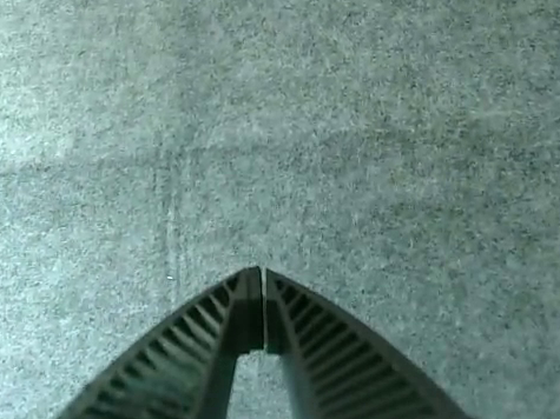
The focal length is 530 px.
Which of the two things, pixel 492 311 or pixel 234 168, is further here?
pixel 234 168

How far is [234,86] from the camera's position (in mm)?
321

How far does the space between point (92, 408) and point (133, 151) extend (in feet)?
0.825

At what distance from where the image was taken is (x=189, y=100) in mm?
323

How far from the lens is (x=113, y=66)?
33.8cm

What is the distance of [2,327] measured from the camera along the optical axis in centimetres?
31.5

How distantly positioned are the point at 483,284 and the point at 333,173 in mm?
98

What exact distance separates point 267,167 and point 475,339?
143 millimetres

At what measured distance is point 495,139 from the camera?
0.939ft

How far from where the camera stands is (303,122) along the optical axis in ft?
1.008

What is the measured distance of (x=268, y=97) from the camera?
1.034ft

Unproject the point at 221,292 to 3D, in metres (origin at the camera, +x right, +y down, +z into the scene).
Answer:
(-0.014, 0.020, 0.126)

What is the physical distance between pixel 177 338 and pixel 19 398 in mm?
247

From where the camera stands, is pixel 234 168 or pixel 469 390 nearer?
pixel 469 390

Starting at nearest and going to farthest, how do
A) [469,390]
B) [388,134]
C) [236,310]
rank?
1. [236,310]
2. [469,390]
3. [388,134]

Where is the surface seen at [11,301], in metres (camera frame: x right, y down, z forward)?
(-0.157, 0.054, 0.318)

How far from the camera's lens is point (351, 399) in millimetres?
89

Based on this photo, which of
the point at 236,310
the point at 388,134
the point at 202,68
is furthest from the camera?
the point at 202,68

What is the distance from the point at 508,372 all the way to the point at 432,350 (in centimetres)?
3.7

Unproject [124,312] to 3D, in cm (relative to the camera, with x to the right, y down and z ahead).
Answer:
(-8.7, 5.8, 30.4)

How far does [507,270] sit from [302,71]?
0.160 m

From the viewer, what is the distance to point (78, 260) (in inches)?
12.40

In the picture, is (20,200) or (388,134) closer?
(388,134)
